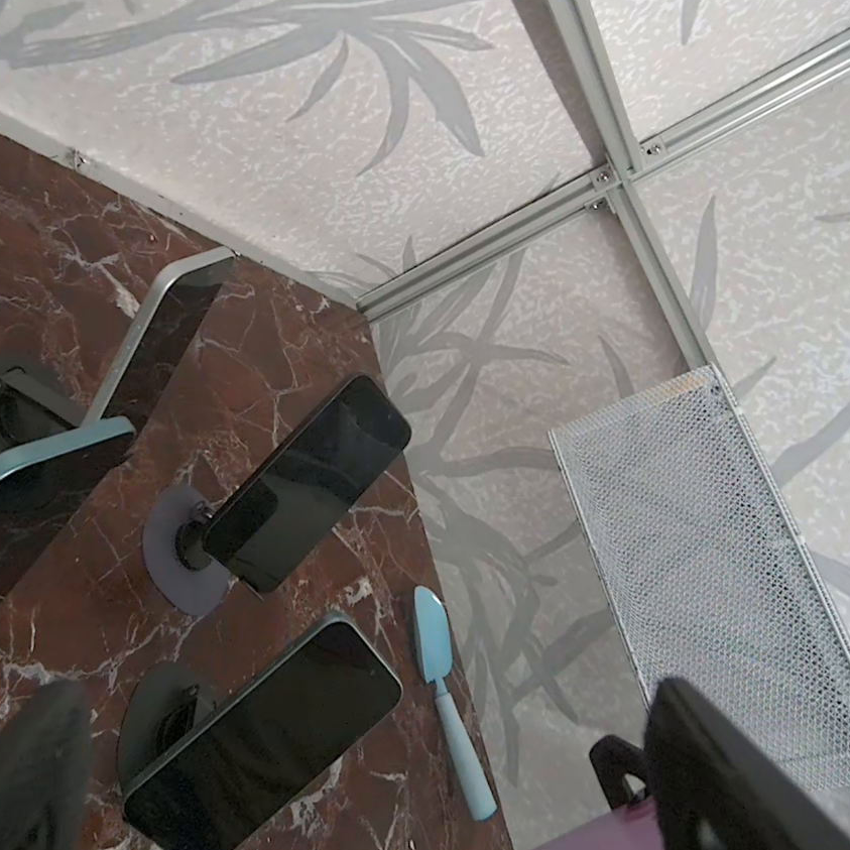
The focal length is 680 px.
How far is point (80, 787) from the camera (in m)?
0.094
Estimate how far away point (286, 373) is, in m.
0.698
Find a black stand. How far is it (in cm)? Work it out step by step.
Pixel: (173, 700)
Edge pixels: (117, 751), (201, 676)
Size in pixels = sqrt((201 - 117)^2 + (751 - 676)^2) = 113 px
Actual size: about 6.4 cm
Distance from the camera = focal length * actual size / size in pixels = 680 * 6.4 / 113 = 38.5 cm
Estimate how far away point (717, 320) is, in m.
0.772
